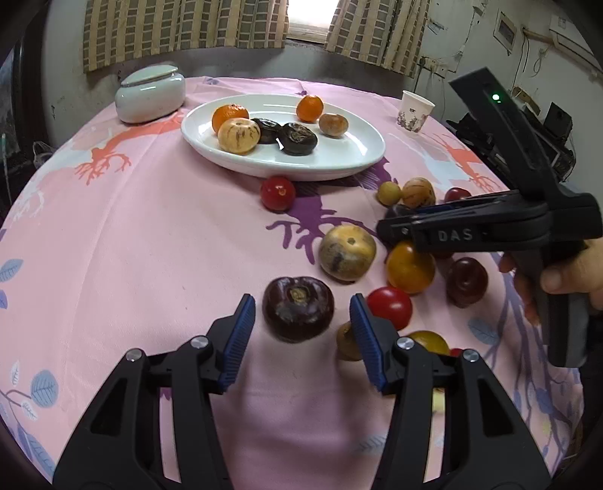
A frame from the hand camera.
[request] Printing this photo line by line beginning at the top, would the dark purple fruit at (296, 138) start printing later than the tan fruit at (346, 250)?
[reply] no
[request] If a flash went off at the camera, which object would its light reach last, the dark purple fruit at (296, 138) or the tan fruit at (346, 250)?
[reply] the dark purple fruit
